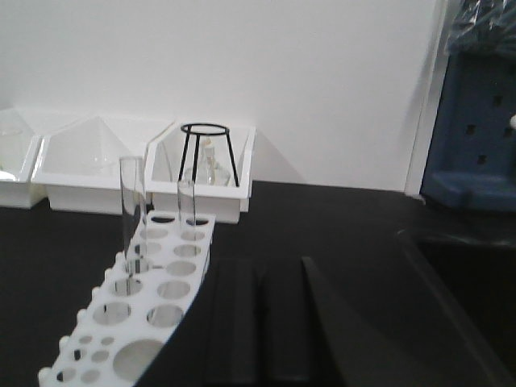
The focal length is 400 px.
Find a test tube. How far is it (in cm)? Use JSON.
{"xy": [131, 164], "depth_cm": 27.0}
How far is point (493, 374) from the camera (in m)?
0.362
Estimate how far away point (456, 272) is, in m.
0.547
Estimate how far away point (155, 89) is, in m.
0.760
